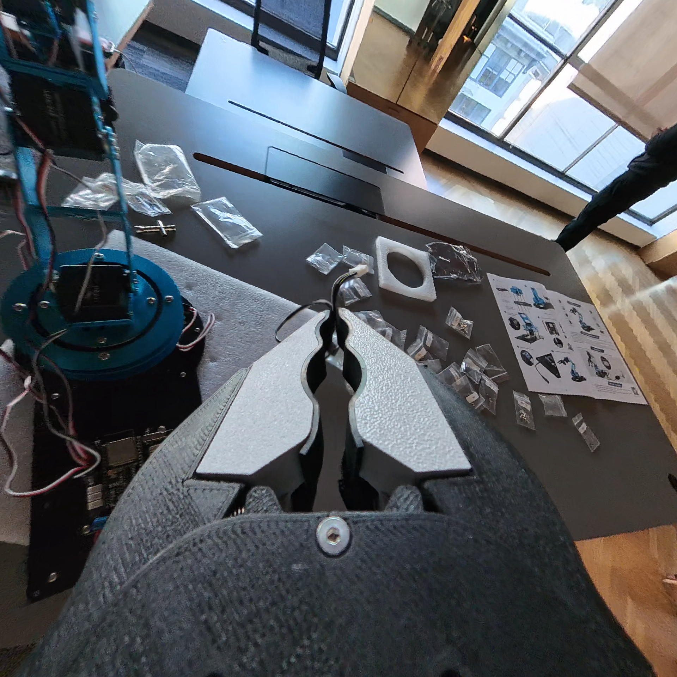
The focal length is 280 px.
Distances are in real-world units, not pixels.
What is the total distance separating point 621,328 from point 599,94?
253.2 centimetres

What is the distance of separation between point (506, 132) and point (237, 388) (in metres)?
4.60

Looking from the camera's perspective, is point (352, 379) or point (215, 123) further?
point (215, 123)

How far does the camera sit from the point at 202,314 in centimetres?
35.4

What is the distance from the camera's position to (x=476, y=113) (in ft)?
10.74

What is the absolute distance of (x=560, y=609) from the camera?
43 millimetres

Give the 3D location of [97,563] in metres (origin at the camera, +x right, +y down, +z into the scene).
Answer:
(-0.043, 0.040, 0.050)

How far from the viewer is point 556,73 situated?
2.92 m

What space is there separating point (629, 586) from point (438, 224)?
2.56 metres

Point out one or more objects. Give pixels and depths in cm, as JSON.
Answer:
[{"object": "paper sheet", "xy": [564, 340], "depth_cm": 64.5}, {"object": "smooth table", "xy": [549, 476], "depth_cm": 46.2}]

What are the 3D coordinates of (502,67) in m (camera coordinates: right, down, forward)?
(1.674, -2.764, 2.897)

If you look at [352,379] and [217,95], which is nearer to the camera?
[352,379]

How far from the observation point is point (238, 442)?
0.233ft

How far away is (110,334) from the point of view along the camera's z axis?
0.24 metres

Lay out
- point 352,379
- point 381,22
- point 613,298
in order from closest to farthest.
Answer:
point 352,379 → point 381,22 → point 613,298

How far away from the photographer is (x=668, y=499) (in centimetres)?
55.5

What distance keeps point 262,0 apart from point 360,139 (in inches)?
38.83

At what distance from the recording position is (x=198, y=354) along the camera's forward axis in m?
0.33
